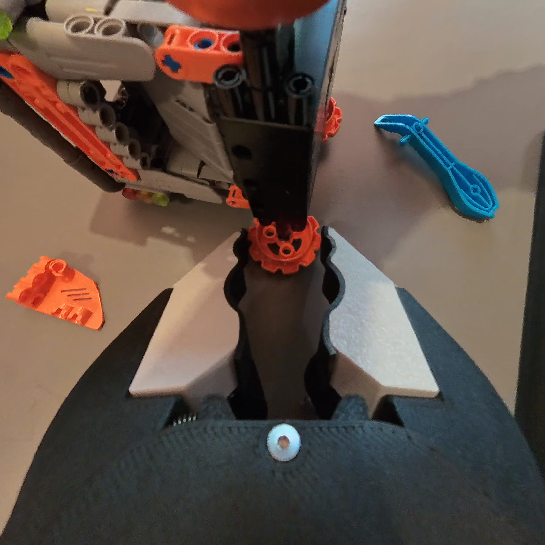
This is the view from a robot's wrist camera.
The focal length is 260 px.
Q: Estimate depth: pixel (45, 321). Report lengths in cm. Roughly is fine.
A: 14 centimetres.
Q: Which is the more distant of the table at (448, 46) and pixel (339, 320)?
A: The table at (448, 46).
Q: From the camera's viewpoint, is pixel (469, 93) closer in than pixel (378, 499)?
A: No.
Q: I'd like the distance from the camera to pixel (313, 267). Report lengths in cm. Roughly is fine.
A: 15 centimetres.
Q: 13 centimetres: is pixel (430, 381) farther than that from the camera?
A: No.
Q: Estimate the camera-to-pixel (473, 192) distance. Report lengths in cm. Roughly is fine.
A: 16 centimetres.
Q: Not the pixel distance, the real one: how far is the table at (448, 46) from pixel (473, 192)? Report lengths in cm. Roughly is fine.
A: 13 centimetres.
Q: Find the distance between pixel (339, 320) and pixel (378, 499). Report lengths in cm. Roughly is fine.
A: 4 centimetres.
